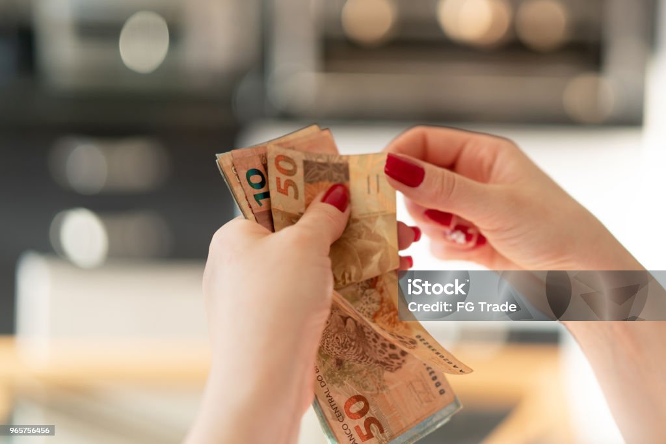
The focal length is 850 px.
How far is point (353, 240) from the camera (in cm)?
44.8
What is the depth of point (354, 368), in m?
0.450
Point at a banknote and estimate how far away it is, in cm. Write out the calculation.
Pixel: (365, 207)
Edges: (270, 144), (397, 264)
Size in the image = sqrt((397 - 270)^2 + (264 - 144)^2) = 175 px
Actual size: about 9.3 cm
Depth = focal length * actual size / size in the image = 850 * 9.3 / 175 = 45.2 cm
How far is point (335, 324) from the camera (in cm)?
44.0
